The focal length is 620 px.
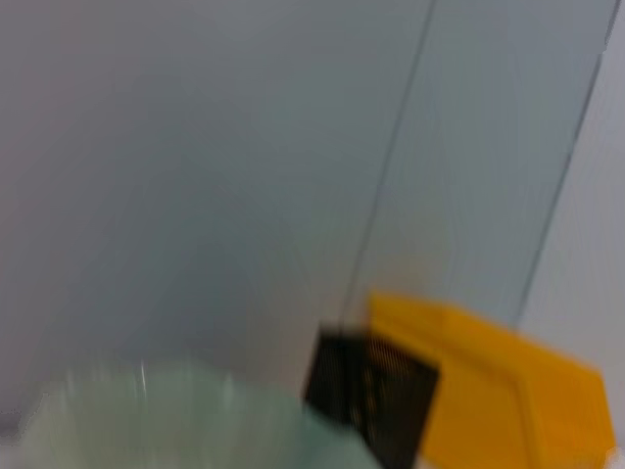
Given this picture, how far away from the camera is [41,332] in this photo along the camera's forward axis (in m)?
0.419

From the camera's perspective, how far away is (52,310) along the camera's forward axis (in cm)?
41.9

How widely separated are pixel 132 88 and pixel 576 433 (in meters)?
0.507

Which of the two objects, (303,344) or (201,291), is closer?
(201,291)

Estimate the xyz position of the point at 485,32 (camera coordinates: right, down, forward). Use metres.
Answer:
(0.187, -0.219, 0.680)

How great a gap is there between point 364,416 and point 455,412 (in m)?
0.138

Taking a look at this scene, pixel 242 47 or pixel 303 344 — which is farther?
pixel 303 344

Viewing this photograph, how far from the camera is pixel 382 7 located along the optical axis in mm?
562

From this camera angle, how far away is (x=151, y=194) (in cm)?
44.8

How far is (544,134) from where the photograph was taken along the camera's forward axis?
0.831 m

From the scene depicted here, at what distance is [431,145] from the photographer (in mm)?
663

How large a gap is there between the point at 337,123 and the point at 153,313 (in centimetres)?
23.0

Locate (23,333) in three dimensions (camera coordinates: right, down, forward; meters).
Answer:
(-0.190, 0.065, 0.411)

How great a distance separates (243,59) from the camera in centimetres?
47.3

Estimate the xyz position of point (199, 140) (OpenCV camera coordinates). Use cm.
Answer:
(-8.4, -7.0, 46.4)

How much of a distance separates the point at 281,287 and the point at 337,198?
9.9cm

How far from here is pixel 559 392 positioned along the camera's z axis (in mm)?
623

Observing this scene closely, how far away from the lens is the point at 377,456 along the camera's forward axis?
0.453m

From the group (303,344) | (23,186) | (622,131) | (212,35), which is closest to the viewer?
(23,186)

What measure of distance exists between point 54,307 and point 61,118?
126mm

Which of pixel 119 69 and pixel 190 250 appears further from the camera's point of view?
pixel 190 250

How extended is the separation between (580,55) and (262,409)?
66.2 cm

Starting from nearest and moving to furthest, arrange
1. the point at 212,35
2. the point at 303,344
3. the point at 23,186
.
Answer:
1. the point at 23,186
2. the point at 212,35
3. the point at 303,344
